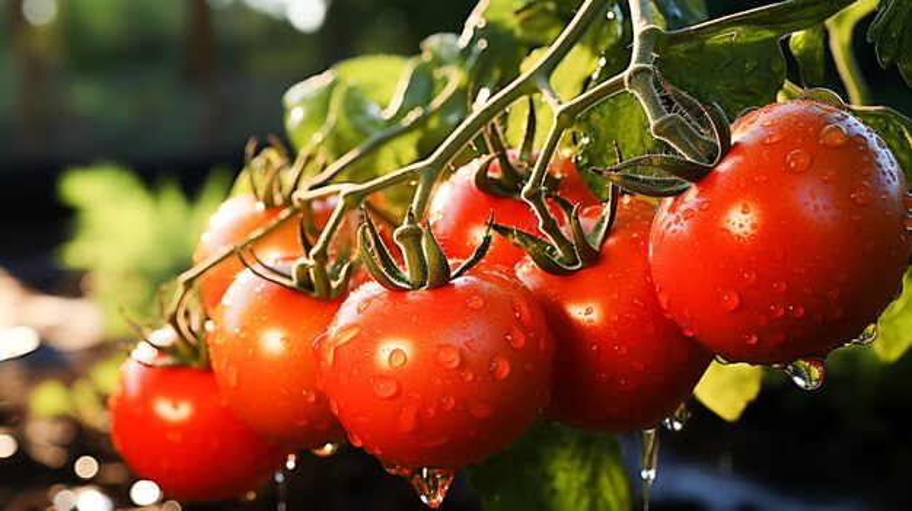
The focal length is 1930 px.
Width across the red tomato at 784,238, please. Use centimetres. 6.7 cm
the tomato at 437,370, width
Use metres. 0.061 m
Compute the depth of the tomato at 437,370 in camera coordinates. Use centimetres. 50.7 cm
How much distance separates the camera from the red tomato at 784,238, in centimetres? 47.2 cm
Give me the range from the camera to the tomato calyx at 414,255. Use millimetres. 516 mm
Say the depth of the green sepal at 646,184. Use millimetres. 486 mm
